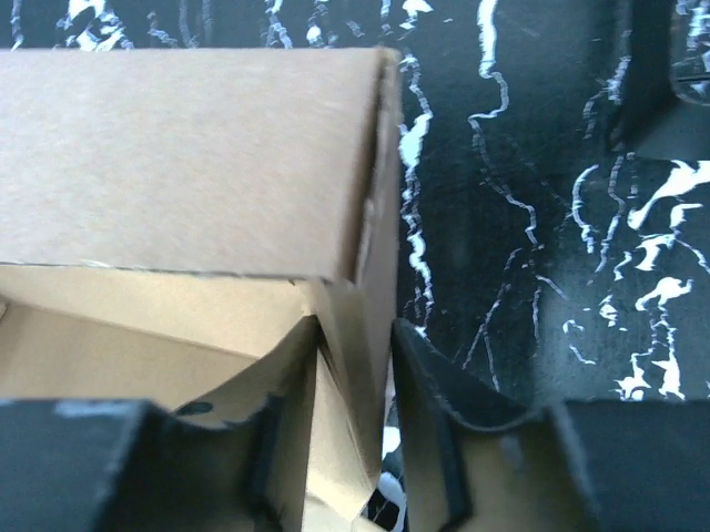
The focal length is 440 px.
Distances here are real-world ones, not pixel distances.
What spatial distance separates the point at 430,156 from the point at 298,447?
0.169m

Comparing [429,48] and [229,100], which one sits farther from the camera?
[429,48]

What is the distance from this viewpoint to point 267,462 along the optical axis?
0.203 ft

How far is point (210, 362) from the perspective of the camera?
252mm

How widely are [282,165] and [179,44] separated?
22.3 centimetres

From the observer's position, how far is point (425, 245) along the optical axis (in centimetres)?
22.3

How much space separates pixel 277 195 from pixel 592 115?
172 millimetres

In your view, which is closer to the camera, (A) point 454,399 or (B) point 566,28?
(A) point 454,399

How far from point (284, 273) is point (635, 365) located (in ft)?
0.601

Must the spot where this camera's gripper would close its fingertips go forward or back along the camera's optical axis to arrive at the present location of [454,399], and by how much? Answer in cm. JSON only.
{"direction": "back", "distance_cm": 7.0}

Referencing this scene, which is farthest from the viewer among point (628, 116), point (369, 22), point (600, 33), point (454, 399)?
point (369, 22)

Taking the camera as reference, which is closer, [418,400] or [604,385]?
[418,400]

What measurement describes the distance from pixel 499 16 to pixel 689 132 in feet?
0.366

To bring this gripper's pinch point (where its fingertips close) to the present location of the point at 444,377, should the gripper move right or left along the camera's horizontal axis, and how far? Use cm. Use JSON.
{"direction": "right", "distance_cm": 2.0}

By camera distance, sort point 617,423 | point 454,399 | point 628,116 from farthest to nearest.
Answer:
point 628,116 → point 454,399 → point 617,423

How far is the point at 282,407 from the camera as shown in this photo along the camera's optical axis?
77mm

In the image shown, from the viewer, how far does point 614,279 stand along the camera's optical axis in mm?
198

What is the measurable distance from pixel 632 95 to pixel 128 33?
289 mm

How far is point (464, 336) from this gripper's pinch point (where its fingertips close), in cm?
8.9

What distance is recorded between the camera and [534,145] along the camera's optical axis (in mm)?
206

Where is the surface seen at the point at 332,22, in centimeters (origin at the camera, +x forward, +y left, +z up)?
(23.5, 1.5, 13.5)

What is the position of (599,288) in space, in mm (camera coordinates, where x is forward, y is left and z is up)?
(200, -111, -8)

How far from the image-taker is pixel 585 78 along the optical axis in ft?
0.654

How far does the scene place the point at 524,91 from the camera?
0.207 meters

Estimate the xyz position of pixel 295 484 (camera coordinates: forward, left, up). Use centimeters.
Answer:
(8.6, 1.3, -4.3)

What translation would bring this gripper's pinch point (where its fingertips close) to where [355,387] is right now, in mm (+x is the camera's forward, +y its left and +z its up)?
(-17, -1, -16)

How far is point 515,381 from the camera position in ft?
0.694
